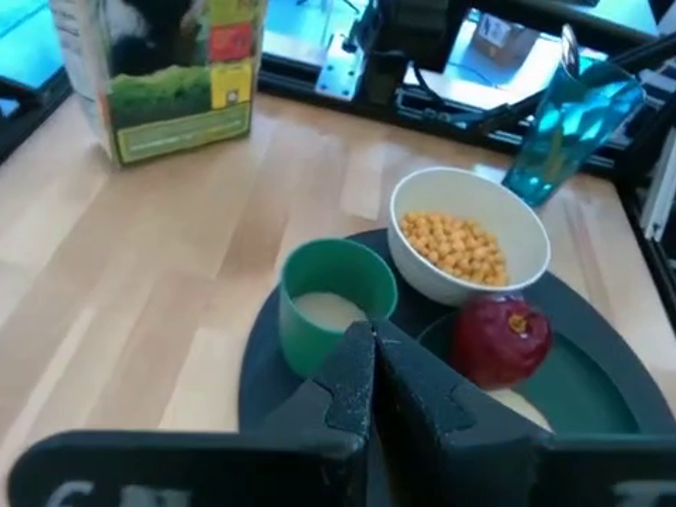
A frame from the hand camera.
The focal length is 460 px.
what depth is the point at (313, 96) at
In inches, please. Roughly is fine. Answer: Approx. 24 inches
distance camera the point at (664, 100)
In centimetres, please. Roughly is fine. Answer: Approx. 59 centimetres
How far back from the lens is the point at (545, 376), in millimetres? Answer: Approx. 396 millimetres
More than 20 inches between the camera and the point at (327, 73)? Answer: Yes
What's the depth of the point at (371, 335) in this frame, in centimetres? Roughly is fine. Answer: Approx. 9 centimetres
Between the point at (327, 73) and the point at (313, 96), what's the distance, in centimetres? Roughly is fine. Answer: Approx. 5 centimetres
